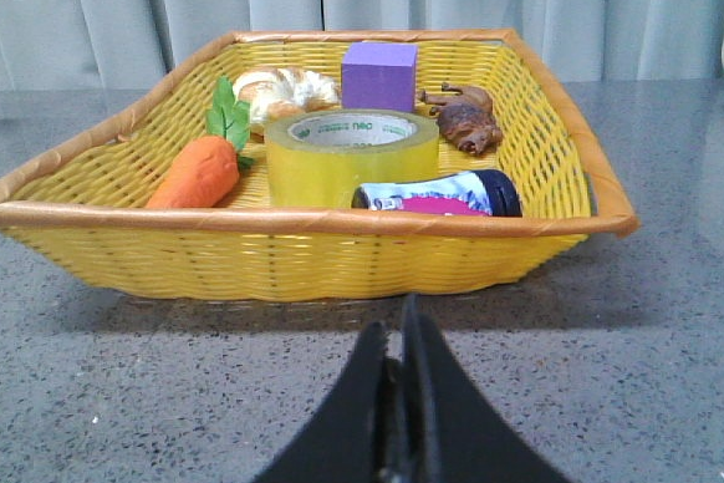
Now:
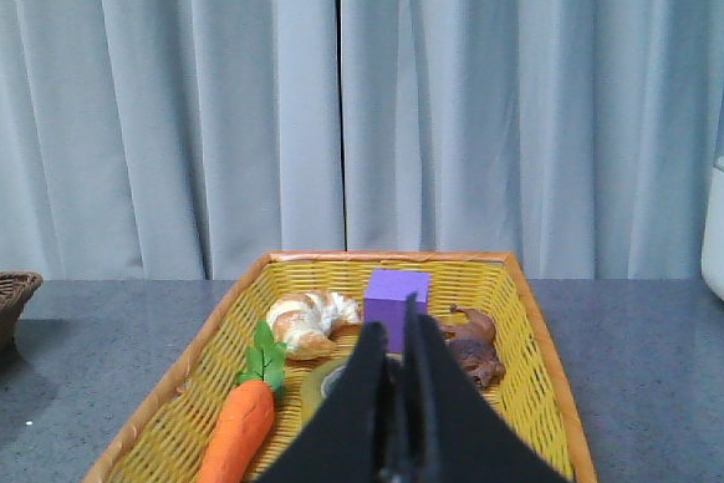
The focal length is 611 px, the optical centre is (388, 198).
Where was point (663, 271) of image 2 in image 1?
[677, 71]
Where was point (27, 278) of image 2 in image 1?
out of view
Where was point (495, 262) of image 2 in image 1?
[493, 40]
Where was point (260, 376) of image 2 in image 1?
[221, 136]
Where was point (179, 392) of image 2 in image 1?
[121, 140]
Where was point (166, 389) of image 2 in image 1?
[103, 132]
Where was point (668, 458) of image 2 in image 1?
[688, 208]
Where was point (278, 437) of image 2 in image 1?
[245, 196]
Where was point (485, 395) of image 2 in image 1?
[479, 162]
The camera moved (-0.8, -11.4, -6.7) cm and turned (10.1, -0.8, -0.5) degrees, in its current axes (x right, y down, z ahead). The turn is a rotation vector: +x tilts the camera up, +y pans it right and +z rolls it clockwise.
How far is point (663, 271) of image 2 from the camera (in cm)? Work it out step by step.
Same point in image 1: (677, 71)
Lens distortion: small
Corrected for the turn = (677, 71) rotated by (-10.1, 0.8, 0.5) degrees = (682, 183)
Parallax in y = 183 − 271 = -88 px
Pixels from centre = 183 − 198 = -15 px
Depth = (focal length × move down − pixels from centre × move ahead) ÷ parallax = (611 × (-11.4) − (-15) × (-6.7)) ÷ (-88) = (-6965.4 − 100.5) ÷ (-88) = -7065.9 ÷ (-88) = 80.3 cm
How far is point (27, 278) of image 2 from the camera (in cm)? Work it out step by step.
Same point in image 1: out of view, so can't triangulate
Depth ≈ 66.6 cm
